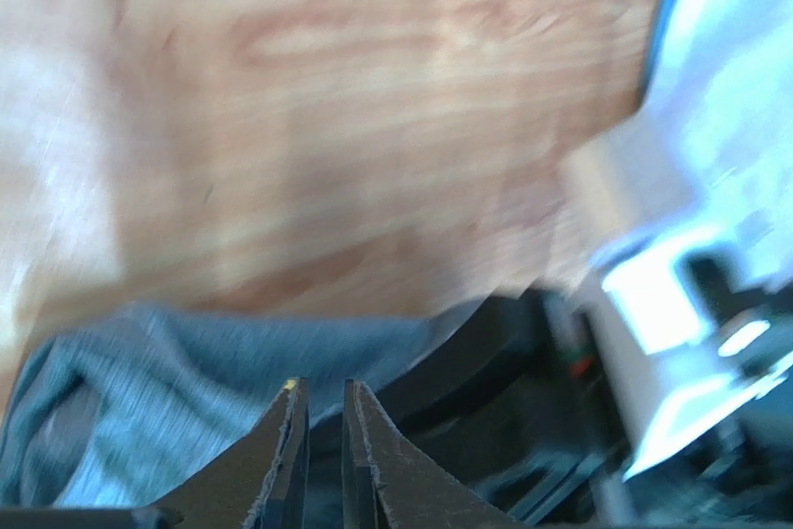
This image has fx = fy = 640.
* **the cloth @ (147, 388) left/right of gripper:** left
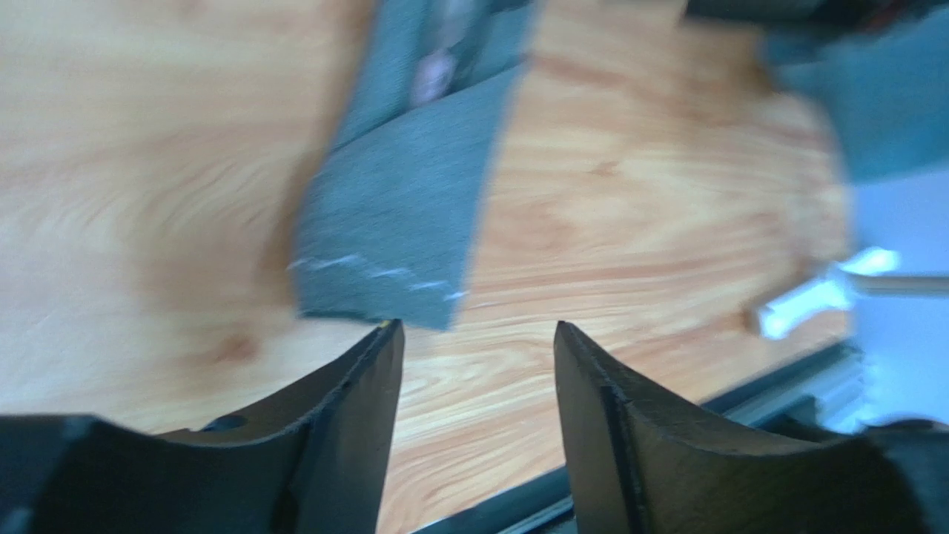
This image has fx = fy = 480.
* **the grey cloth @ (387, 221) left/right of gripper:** left
